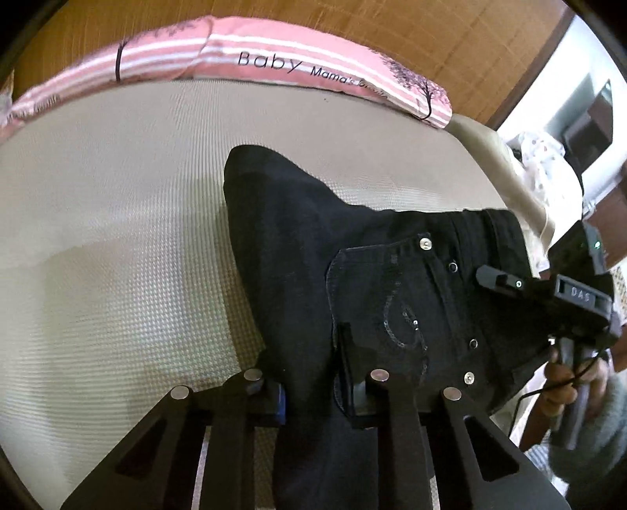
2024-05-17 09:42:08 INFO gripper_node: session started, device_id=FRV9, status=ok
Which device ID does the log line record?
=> Device ID FRV9
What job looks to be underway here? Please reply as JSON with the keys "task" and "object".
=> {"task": "handling or folding a garment", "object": "black clothing with metal buttons"}
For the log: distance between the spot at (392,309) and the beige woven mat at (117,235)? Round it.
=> Close to 8 inches.
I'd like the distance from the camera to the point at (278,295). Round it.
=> About 4 inches from the camera.
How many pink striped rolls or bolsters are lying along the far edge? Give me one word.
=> One
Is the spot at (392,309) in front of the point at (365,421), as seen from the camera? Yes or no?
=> no
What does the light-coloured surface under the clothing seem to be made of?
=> It seems to be made of a woven or mesh-like fabric.
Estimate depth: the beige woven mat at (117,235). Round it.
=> Around 5 inches.
